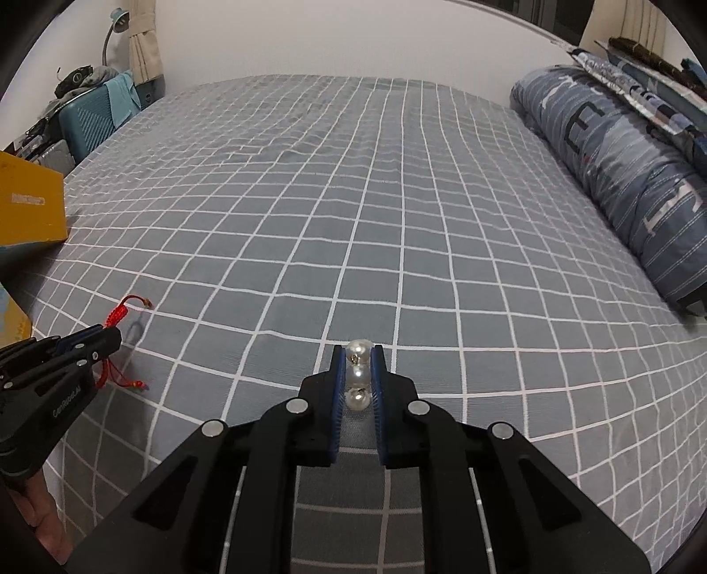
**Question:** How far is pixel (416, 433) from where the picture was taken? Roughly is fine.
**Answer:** Somewhere near 3 in.

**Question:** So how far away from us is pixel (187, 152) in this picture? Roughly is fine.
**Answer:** 17 in, roughly.

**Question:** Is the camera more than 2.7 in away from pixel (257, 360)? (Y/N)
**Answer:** Y

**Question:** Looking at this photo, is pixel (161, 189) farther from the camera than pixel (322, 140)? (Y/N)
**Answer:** N

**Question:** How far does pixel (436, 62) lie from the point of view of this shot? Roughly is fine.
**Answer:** It's 26 in away.

